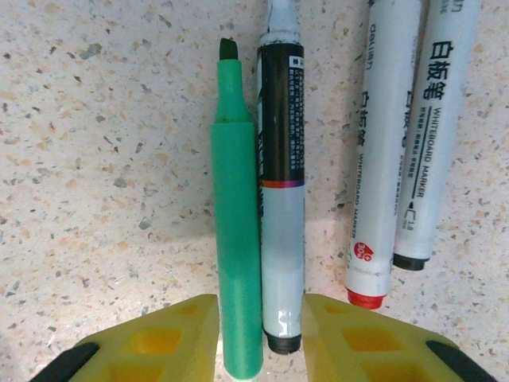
<question>Point the gripper at the green marker located at (238, 239): going by the camera picture, up or down?</question>
<answer>up</answer>
<question>how far to the grey-and-black marker located at (282, 239) from gripper tips in each direction
(Unit: cm)</question>
<answer>right 0.8; up 1.2; forward 1.9</answer>
<question>Looking down the gripper's axis, how far ahead of the tips is the green marker located at (238, 239)? (Unit: cm)</question>
<answer>1.9</answer>
<question>Measure the sideways offset of the green marker located at (238, 239) from the jaws. (Unit: cm)</question>
<answer>left 0.7</answer>
